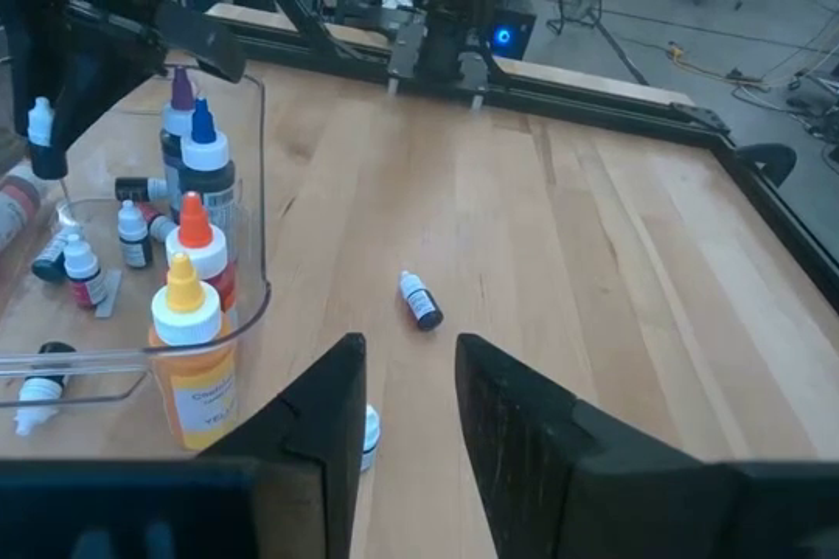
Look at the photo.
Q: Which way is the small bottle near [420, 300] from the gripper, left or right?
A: right
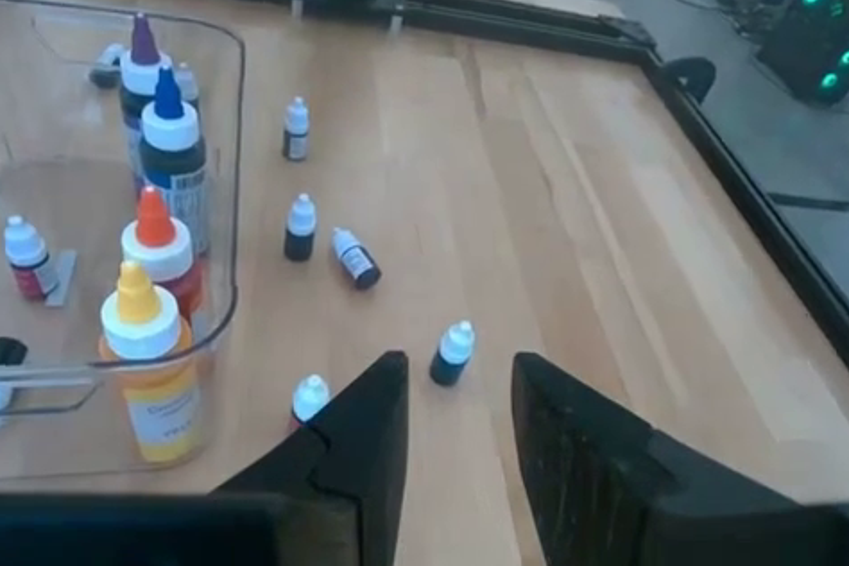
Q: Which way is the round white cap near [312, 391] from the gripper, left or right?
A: left
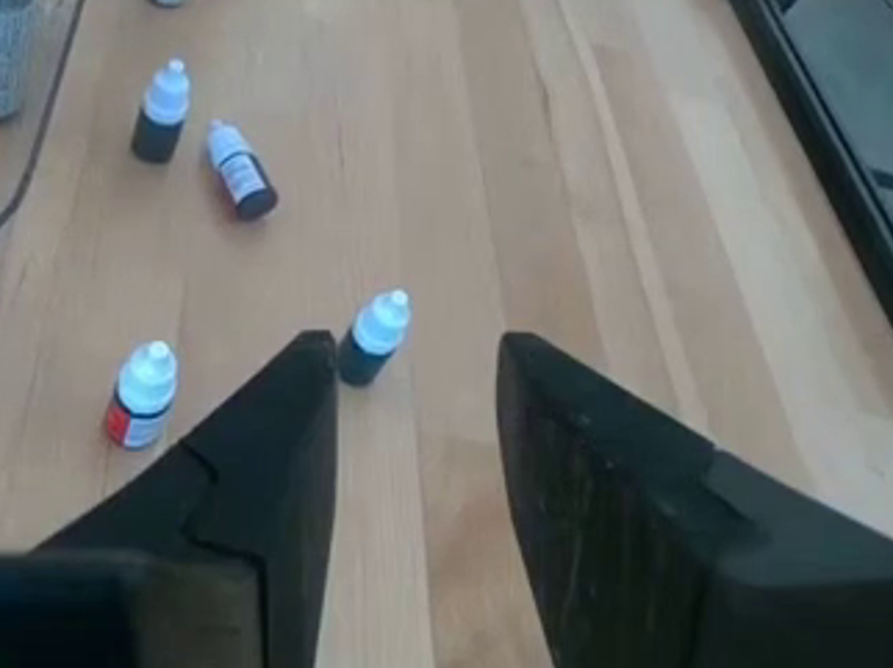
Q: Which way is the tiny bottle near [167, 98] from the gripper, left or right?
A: left
